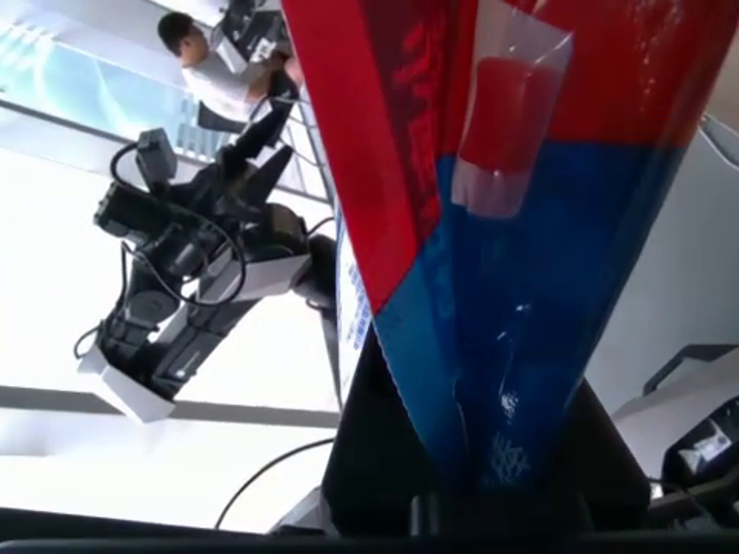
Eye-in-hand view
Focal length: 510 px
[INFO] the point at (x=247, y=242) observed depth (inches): 24.0
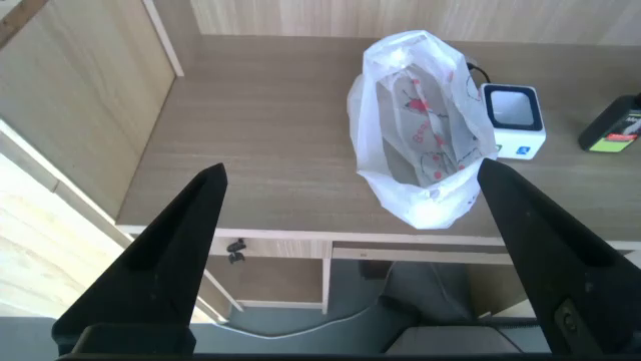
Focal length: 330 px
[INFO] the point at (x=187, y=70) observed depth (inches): 25.8
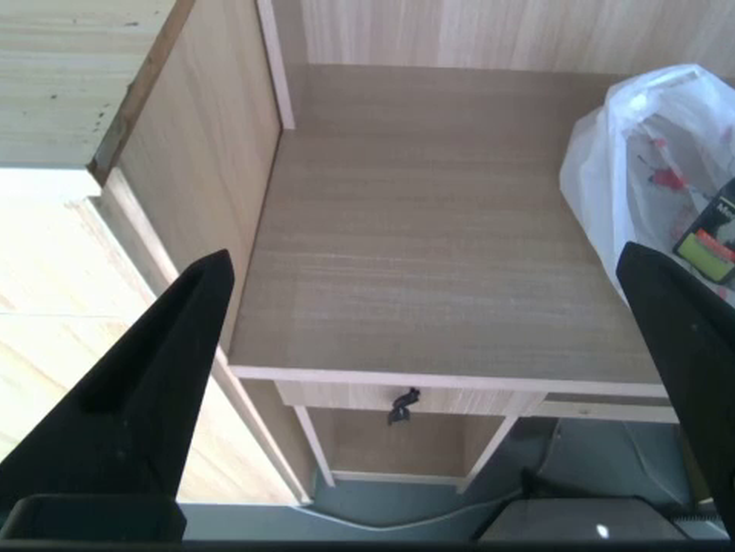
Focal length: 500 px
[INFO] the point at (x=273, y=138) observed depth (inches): 23.9
